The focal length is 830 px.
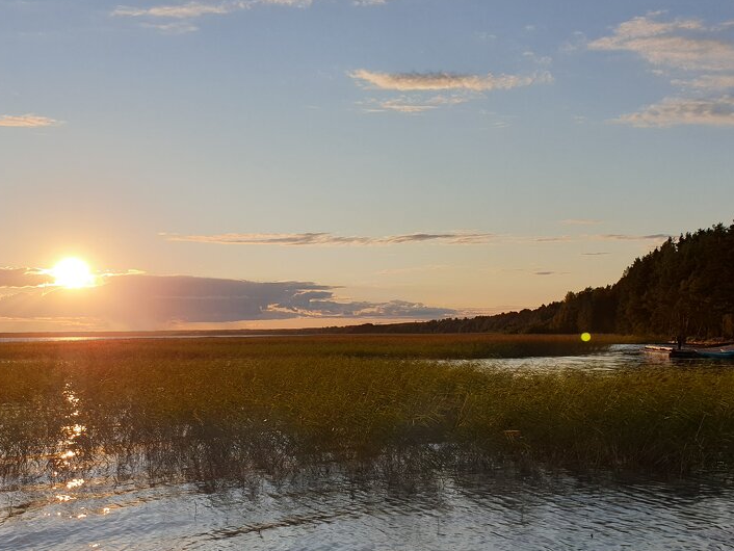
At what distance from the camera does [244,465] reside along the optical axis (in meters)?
19.4

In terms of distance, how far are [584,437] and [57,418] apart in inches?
601

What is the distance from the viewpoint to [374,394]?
24.7 meters

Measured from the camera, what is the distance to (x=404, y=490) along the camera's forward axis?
56.2ft

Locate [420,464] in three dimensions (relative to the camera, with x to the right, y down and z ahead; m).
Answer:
(1.24, 4.41, 19.10)

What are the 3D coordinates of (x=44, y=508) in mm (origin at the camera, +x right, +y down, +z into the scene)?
(-6216, 4500, 15539)

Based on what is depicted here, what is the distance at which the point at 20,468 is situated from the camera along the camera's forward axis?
19278 millimetres

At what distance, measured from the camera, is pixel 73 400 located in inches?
1171

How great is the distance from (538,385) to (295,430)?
8.45m

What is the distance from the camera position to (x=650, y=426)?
20213mm

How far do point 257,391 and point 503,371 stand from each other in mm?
9901

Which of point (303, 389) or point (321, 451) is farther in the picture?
point (303, 389)

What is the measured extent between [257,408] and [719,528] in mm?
12230

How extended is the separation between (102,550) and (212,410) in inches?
365

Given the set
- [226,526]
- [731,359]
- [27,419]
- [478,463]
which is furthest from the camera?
[731,359]

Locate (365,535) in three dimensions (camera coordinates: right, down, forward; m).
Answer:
(-0.03, 4.33, 13.53)

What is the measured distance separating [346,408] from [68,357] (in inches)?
1738

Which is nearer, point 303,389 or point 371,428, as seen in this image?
point 371,428

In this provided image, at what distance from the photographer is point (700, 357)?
66230 millimetres

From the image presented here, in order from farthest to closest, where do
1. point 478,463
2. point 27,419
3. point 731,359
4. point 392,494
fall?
1. point 731,359
2. point 27,419
3. point 478,463
4. point 392,494

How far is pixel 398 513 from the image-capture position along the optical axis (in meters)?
15.1

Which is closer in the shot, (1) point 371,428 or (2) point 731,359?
(1) point 371,428

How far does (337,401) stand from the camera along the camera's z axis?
73.4 feet
